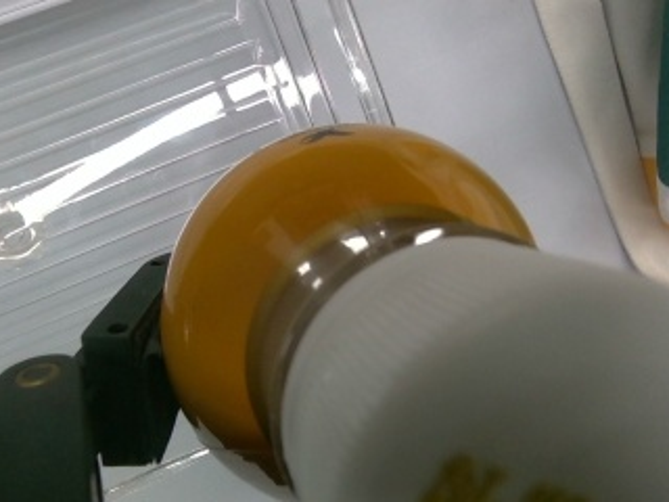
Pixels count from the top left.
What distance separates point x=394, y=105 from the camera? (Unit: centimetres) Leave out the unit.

20.2

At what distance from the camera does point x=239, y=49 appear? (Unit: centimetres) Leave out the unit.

18.3

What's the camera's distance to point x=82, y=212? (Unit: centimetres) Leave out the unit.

17.5

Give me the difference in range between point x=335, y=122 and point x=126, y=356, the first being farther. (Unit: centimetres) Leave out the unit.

11.8

